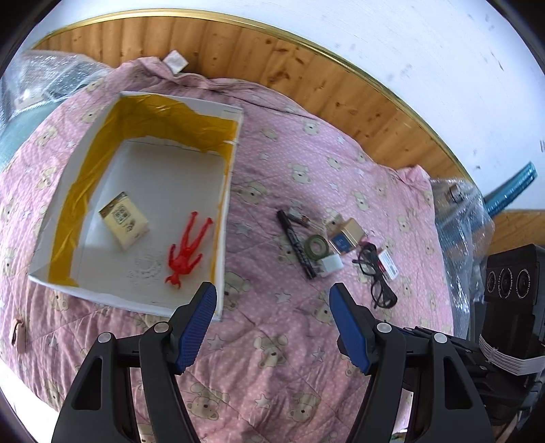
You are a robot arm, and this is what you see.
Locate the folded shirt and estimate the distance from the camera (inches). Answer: Folded shirt not found.
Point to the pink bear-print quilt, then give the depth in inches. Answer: (273, 375), 10.2 inches
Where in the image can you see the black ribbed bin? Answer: Not in the image.
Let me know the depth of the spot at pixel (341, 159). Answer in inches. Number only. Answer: 20.5
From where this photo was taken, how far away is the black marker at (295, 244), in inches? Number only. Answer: 14.3
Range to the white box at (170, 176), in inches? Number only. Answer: 13.0
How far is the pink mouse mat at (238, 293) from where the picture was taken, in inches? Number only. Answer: Not found.
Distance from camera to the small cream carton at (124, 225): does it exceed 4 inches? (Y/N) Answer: Y.
